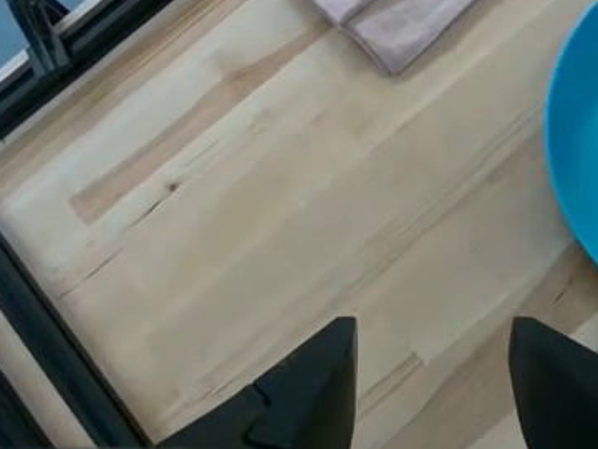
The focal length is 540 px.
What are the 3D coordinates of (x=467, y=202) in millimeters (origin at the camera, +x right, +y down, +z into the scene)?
(114, -15, 351)

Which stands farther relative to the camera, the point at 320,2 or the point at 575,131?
the point at 320,2

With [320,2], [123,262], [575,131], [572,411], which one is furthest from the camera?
[123,262]

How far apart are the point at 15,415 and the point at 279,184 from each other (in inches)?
9.06

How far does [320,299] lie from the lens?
364 mm

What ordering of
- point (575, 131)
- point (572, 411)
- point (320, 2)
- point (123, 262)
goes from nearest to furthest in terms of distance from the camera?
point (572, 411), point (575, 131), point (320, 2), point (123, 262)

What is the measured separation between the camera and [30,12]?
1.344 ft

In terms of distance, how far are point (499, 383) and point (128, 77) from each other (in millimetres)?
341

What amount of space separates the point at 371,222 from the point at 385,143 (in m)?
0.06

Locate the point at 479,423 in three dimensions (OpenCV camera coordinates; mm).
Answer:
(116, 128, 325)

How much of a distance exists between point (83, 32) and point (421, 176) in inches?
10.43

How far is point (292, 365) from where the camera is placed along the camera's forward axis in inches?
3.18

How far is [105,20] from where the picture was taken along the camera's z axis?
1.382 feet

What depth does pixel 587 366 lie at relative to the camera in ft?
0.24

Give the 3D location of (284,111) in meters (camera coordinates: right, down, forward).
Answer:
(-0.009, -0.079, 0.392)

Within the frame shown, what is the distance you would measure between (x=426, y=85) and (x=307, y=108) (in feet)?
0.28

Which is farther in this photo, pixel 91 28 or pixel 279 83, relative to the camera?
pixel 91 28

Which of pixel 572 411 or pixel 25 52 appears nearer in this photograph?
pixel 572 411

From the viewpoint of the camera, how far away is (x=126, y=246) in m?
0.40

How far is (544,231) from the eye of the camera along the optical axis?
335 millimetres

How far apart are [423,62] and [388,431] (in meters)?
0.25

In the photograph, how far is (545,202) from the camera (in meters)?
0.34

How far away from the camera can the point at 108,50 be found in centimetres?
42.9
